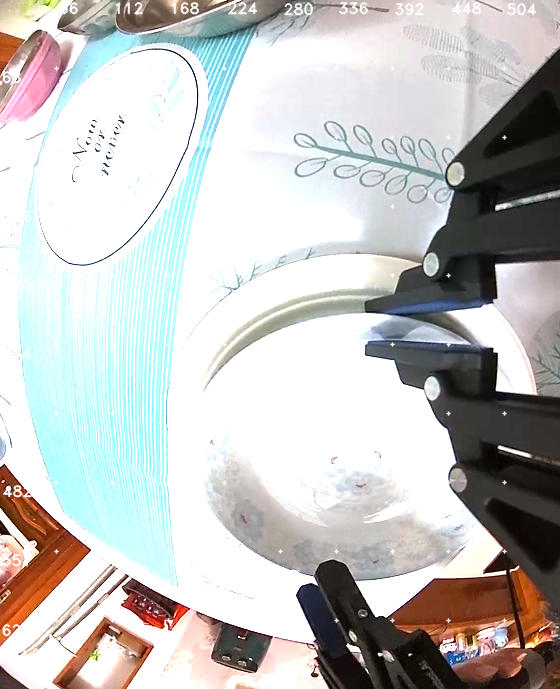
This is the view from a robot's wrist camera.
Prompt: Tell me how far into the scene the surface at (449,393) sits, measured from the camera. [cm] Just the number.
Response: 7

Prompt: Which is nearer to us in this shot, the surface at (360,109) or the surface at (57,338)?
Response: surface at (360,109)

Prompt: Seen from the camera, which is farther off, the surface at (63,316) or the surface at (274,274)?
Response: surface at (63,316)

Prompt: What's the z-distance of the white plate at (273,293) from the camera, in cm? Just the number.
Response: 14

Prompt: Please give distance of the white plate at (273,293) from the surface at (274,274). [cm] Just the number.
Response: 1

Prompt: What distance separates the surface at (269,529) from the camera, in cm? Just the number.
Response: 17

